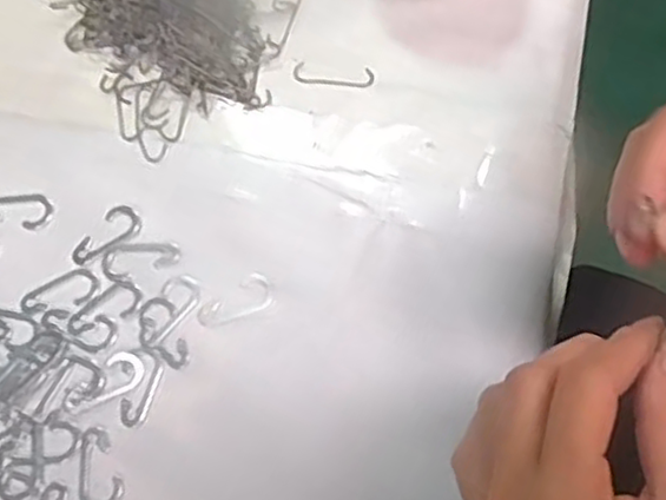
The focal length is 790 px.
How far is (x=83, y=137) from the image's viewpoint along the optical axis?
0.43m

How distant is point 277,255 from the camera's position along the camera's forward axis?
39.9cm

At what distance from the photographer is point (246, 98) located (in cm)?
43.0

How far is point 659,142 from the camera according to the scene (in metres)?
0.23

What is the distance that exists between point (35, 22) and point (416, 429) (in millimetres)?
309

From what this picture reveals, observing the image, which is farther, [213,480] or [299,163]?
[299,163]

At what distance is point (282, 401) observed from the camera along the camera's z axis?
0.38 metres

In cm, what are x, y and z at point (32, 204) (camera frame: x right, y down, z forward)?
(-15.0, -2.3, 42.2)

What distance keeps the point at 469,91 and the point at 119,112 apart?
0.19 m

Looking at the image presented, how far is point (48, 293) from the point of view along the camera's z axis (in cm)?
40.4

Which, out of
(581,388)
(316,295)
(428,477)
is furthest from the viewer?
(316,295)

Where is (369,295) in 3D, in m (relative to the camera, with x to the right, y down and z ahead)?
(0.018, 0.022, 0.386)

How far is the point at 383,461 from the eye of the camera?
0.36m

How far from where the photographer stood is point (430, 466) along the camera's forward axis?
1.159 ft

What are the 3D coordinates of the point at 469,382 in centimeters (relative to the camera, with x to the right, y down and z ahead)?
(6.4, 6.2, 36.2)

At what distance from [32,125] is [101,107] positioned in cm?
3.7

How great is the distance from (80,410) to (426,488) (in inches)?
6.36

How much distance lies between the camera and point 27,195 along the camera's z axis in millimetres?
425

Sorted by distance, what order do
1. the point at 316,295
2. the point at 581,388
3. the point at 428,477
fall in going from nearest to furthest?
the point at 581,388 → the point at 428,477 → the point at 316,295

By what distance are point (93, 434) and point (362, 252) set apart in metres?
0.15

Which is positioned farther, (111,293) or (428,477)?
(111,293)

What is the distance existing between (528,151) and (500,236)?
0.05m
